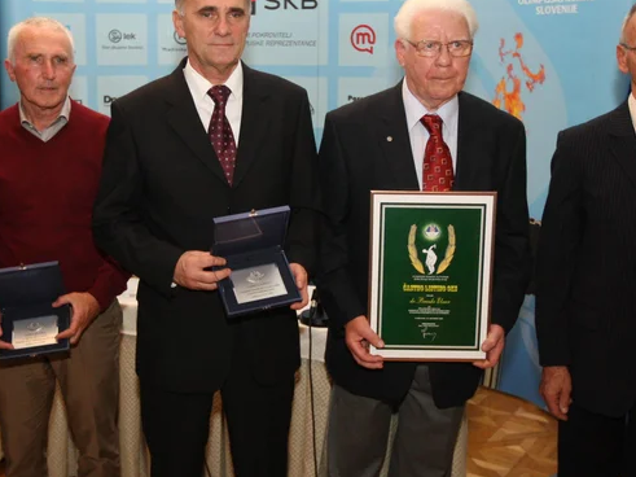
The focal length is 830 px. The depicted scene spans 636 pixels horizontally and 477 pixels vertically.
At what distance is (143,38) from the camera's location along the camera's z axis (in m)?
5.29

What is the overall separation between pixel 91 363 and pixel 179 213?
2.33ft

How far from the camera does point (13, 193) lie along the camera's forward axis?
244 centimetres

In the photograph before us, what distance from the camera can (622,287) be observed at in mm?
2278

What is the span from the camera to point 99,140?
2545 millimetres

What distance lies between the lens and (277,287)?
2.10 metres

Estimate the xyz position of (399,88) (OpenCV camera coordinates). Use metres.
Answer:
(0.23, -0.42, 2.35)

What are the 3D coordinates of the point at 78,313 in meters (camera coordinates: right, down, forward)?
(-0.71, 0.22, 2.43)

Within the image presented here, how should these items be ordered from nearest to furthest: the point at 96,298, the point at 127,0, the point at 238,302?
the point at 238,302, the point at 96,298, the point at 127,0

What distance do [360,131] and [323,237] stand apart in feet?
1.03

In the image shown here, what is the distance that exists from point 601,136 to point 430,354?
74cm

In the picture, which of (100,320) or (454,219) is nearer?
(454,219)

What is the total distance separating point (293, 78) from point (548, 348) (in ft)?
11.2

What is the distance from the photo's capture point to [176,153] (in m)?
2.16

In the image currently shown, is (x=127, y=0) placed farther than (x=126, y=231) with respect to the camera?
Yes

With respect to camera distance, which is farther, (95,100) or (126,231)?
(95,100)

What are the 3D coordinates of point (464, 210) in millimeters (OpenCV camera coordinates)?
(372, -71, 2155)

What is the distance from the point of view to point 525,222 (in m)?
2.36

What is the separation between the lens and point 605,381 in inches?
90.5

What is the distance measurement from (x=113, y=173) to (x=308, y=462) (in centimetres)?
137

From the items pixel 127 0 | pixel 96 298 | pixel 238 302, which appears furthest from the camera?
pixel 127 0

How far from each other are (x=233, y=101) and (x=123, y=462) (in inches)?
71.6

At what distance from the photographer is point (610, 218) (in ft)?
7.41
